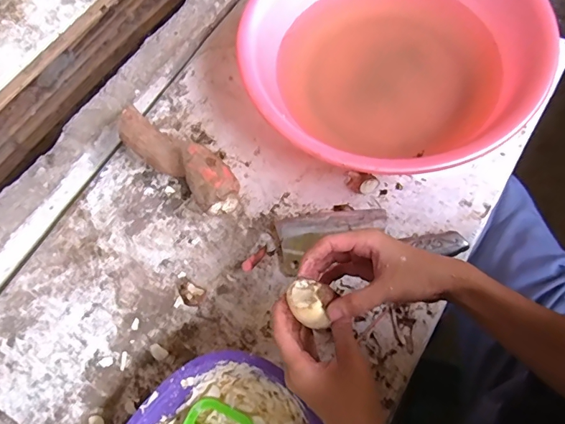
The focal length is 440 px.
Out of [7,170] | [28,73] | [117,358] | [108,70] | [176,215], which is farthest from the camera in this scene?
[108,70]

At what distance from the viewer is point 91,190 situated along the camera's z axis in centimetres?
68.8

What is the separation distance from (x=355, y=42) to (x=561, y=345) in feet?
1.725

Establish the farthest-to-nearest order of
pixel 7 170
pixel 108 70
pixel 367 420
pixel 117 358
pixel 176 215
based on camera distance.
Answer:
pixel 108 70 → pixel 7 170 → pixel 176 215 → pixel 117 358 → pixel 367 420

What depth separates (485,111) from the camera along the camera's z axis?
61.3 centimetres

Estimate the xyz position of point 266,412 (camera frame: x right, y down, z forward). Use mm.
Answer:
(-17, 232, 501)

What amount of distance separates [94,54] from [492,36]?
1.338m

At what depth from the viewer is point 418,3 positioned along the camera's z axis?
2.243 ft

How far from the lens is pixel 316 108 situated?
0.657 meters

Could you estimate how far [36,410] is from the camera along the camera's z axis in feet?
1.870

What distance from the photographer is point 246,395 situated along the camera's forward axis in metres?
0.510

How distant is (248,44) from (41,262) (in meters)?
0.427

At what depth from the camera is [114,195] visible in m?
0.681

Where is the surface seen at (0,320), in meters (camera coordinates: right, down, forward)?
(-0.389, 0.152, 0.626)

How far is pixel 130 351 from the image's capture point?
0.584 m

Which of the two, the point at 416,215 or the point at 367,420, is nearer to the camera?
the point at 367,420

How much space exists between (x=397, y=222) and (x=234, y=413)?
12.65 inches

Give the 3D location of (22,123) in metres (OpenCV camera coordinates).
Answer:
(-0.816, -0.278, 1.439)

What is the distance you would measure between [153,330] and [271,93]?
1.172 feet

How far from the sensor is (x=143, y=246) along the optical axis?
64.2 cm

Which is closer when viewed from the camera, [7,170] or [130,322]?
[130,322]

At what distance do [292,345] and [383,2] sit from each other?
0.569 meters

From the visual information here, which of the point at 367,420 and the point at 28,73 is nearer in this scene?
the point at 367,420
